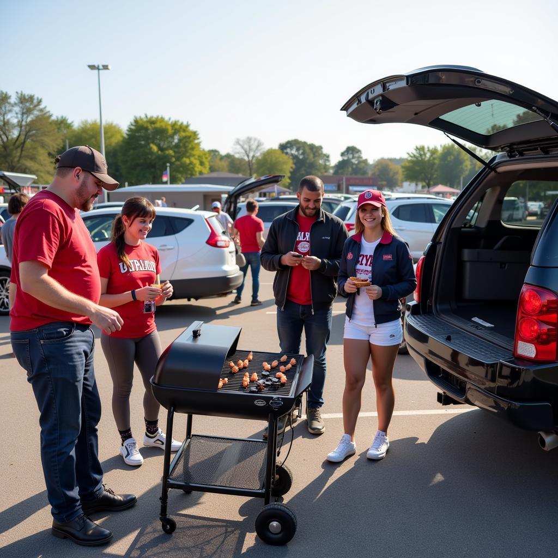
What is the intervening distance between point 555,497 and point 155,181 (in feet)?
261

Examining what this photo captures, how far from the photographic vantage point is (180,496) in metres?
3.57

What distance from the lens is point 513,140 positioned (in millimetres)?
4023

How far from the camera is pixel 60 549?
9.84 ft

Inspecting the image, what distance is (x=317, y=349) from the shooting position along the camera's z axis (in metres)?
4.62

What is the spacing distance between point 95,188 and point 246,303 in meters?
7.54

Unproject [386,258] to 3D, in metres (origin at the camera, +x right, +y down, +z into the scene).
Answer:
(0.78, -0.15, 4.04)

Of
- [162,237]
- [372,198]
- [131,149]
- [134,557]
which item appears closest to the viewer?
[134,557]

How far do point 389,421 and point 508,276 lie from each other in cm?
177

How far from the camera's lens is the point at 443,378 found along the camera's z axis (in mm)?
3914

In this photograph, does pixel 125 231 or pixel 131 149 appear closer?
pixel 125 231

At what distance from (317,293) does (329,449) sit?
1.22 metres

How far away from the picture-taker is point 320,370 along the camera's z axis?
4.63 meters

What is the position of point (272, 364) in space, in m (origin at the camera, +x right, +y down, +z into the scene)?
(-0.04, 0.53, 3.44)

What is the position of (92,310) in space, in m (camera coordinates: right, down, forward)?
(-0.96, 0.16, 2.86)

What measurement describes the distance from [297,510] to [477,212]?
3.21m

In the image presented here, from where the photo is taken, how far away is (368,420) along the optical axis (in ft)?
15.8

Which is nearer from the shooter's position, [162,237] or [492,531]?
[492,531]

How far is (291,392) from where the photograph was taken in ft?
9.98

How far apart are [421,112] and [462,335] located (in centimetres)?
164

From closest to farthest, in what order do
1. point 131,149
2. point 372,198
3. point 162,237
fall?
point 372,198 → point 162,237 → point 131,149

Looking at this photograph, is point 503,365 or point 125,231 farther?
point 125,231

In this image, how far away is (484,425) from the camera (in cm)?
472
